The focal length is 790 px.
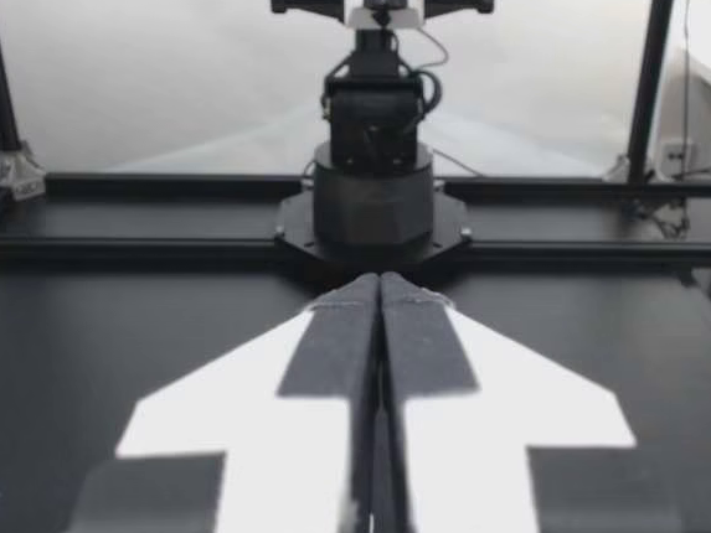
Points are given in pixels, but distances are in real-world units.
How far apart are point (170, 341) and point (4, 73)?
44.3 cm

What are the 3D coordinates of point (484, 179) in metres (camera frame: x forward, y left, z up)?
(0.956, -0.157, 0.106)

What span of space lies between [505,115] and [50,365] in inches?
25.14

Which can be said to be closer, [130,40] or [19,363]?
[19,363]

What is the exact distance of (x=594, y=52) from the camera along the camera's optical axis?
982 millimetres

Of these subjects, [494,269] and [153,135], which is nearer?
[494,269]

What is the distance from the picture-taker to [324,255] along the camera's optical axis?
769 millimetres

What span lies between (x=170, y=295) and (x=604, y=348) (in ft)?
1.309

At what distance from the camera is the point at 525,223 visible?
0.876m

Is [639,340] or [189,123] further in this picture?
[189,123]

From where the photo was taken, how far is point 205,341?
68.7cm

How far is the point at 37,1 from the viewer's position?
0.961m

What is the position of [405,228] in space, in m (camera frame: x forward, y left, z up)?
(0.768, -0.048, 0.037)

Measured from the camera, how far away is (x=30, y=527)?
51.2 centimetres

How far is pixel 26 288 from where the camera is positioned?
778 mm

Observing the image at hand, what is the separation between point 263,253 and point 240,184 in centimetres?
17.8

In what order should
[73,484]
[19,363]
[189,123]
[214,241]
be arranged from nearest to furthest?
[73,484] < [19,363] < [214,241] < [189,123]

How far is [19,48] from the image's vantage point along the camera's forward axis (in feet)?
3.240

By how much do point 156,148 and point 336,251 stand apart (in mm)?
391

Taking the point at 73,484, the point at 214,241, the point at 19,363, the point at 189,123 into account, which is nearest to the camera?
the point at 73,484

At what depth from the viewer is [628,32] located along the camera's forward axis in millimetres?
969

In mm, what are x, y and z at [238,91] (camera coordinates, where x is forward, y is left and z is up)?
(1010, 148, 223)

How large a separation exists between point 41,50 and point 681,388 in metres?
0.829
